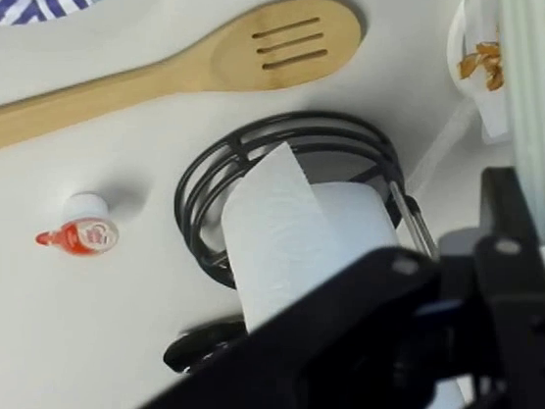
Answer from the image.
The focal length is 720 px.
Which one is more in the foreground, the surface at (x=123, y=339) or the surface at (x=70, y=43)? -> the surface at (x=70, y=43)
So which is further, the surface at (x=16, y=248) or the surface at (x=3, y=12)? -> the surface at (x=16, y=248)
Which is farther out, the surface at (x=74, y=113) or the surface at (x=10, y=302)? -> the surface at (x=10, y=302)
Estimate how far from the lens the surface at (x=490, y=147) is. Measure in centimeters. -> approx. 54.4 centimetres
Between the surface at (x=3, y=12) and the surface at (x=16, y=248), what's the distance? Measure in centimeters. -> approx. 21.5 centimetres
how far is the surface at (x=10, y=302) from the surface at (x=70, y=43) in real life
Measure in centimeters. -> approx. 23.4 centimetres
